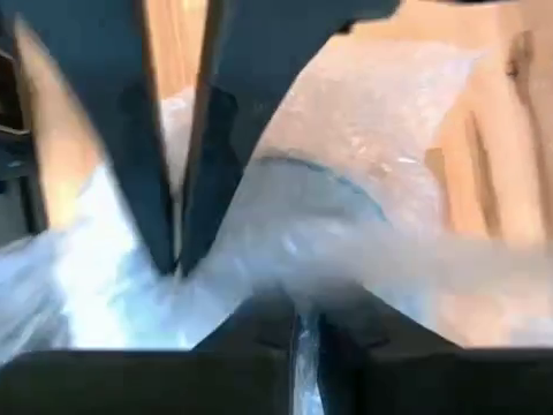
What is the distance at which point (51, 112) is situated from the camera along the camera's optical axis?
210mm

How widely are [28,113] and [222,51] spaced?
0.175m

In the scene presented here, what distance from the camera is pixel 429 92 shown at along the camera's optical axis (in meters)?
0.213

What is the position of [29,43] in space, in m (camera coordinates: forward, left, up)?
(0.211, 0.142, 0.094)

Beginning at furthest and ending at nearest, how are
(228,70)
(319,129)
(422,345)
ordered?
1. (319,129)
2. (228,70)
3. (422,345)

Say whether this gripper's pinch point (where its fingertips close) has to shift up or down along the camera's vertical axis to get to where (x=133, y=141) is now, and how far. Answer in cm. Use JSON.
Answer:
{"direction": "up", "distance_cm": 3.4}

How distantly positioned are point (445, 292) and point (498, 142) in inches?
3.57

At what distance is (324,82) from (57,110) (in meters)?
0.153

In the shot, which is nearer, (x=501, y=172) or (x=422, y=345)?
(x=422, y=345)

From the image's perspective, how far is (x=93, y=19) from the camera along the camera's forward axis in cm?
6.7

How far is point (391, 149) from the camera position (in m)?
0.212

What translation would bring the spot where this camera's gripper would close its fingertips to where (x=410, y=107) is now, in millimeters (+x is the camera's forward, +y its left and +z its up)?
(104, -68, 76)

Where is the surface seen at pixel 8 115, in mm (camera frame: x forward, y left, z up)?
(185, 136, 46)

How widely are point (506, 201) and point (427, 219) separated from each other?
0.047 metres

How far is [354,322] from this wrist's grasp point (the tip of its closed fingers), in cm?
4.4

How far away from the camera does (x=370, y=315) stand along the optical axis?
6.7 cm

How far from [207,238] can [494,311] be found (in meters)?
0.187

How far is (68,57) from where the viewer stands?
0.072m

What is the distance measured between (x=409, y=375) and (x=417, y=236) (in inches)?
6.99

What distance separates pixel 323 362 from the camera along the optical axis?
3.22 inches

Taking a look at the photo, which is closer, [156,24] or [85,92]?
[85,92]

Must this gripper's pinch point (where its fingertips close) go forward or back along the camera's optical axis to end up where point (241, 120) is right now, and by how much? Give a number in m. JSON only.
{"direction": "back", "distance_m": 0.024}

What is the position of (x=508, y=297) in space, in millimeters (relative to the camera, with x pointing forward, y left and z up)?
(212, -132, -51)

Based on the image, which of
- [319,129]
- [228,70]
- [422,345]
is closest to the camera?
[422,345]

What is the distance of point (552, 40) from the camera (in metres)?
0.214

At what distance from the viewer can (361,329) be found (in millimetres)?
63

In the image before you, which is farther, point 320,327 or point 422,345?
point 320,327
